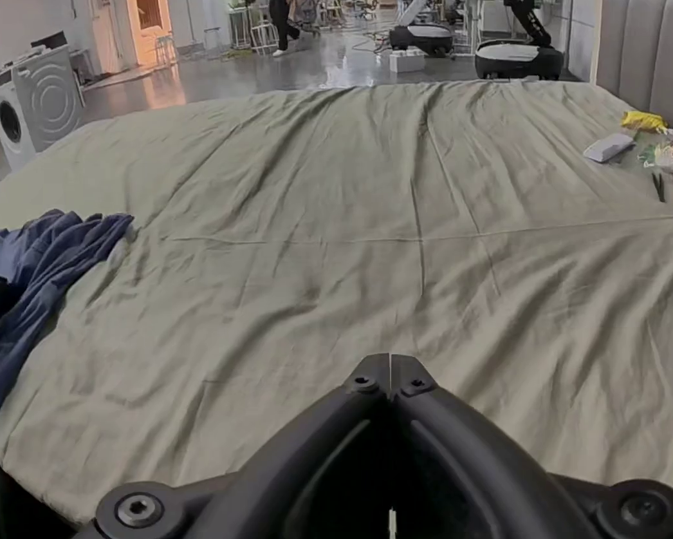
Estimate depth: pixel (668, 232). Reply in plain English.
It's roughly 36.5 cm from the lens.
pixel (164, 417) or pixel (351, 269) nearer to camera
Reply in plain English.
Pixel (164, 417) sits closer.
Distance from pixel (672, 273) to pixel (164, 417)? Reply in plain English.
Roughly 56.7 cm in a straight line.
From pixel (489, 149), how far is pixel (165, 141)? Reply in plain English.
Roughly 76.3 cm.
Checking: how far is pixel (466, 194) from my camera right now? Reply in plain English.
The camera is 50.1 cm from pixel (466, 194).
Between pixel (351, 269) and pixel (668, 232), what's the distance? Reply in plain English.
Approximately 44.6 cm.
